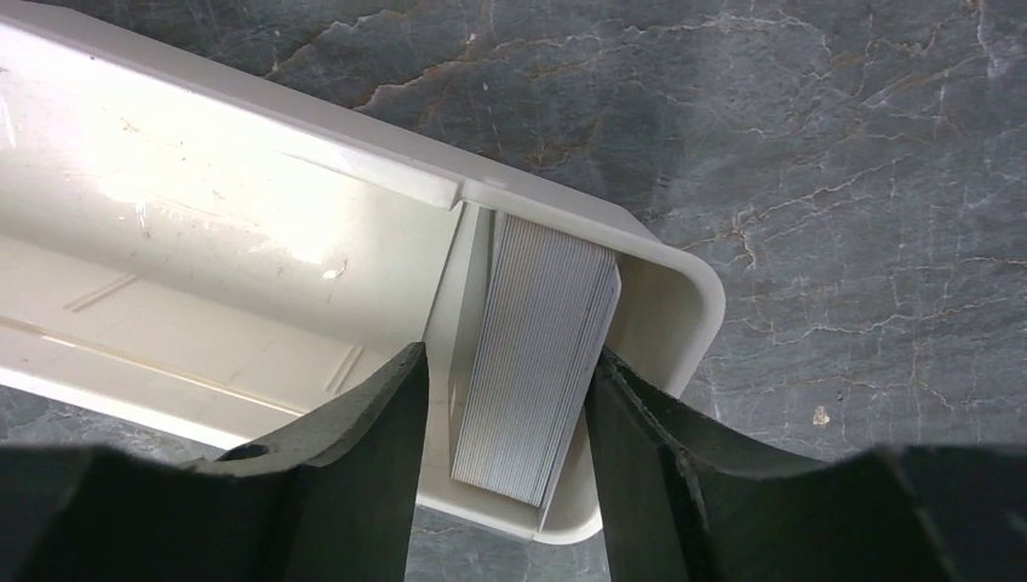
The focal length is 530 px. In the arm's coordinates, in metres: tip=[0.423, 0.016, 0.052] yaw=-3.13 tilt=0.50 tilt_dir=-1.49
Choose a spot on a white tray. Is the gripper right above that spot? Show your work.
White tray: at (244, 233)
Spot straight below the gripper: (505, 351)
Offset right in the image: about -0.095 m
Offset up in the image: about 0.022 m
Image right, in the arm's axes = (cos(yaw), sin(yaw)) = (cos(-3.13), sin(-3.13)) = (-1.000, -0.012)
Image up, in the arm's axes = (-sin(yaw), cos(yaw)) = (0.012, -1.000)
Move = offset right * image right + offset up * image up = -0.095 * (-1.000, -0.012) + 0.022 * (0.012, -1.000) = (0.095, -0.021) m
Goal = tip + move = (0.423, 0.016) + (0.095, -0.021) = (0.518, -0.005) m
Distance to move = sqrt(0.095^2 + (-0.021)^2) = 0.097 m
Lined up (within 0.02 m)? 0.097 >= 0.02, so no
